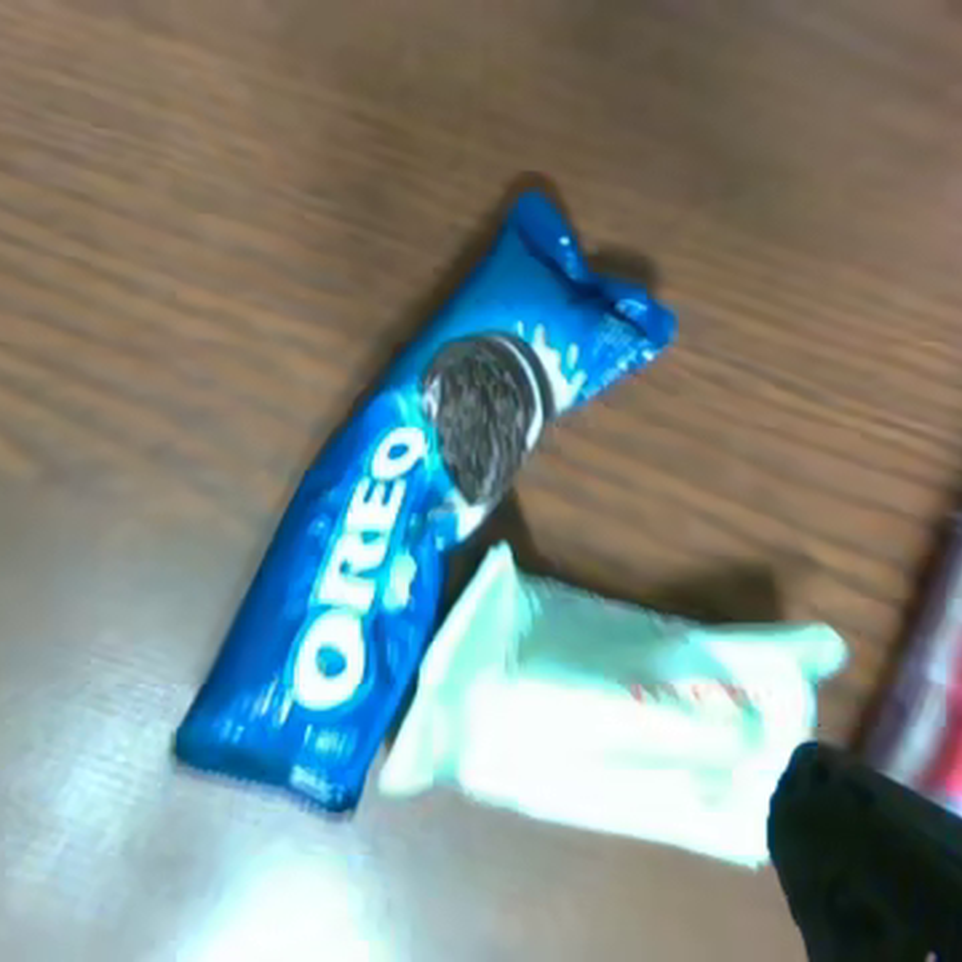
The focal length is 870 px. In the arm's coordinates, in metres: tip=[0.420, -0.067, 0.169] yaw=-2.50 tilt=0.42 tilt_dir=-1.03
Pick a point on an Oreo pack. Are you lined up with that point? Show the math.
Oreo pack: at (402, 522)
Going straight down, the gripper lands at: (329, 580)
Gap right in the picture ≈ 0.020 m
Gap up in the picture ≈ 0.017 m
Picture right, in the arm's axes = (cos(yaw), sin(yaw)) = (cos(-2.50), sin(-2.50)) = (-0.801, -0.598)
Picture up, in the arm's axes = (-sin(yaw), cos(yaw)) = (0.598, -0.801)
Move = gap right × picture right + gap up × picture up = 0.020 × (-0.801, -0.598) + 0.017 × (0.598, -0.801) = (-0.006, -0.026) m
New position = tip + move = (0.420, -0.067) + (-0.006, -0.026) = (0.414, -0.093) m
Distance to move = √((-0.006)² + (-0.026)²) = 0.027 m
Lined up (within 0.02 m)? 0.027 ≥ 0.02, so no
